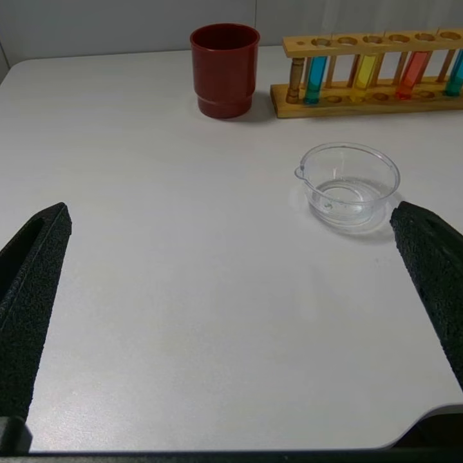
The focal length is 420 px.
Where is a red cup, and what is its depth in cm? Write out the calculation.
Location: (232, 90)
Opposite edges: (193, 70), (255, 70)
Apparent size = 255 - 193 = 62 px
Real size ≈ 7.2 cm
Depth = focal length × real size / apparent size = 420 × 7.2 / 62 = 48.8 cm
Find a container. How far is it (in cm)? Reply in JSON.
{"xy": [347, 172], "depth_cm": 43.0}
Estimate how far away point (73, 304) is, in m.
0.339
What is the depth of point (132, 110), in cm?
53.6
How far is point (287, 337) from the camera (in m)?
0.306
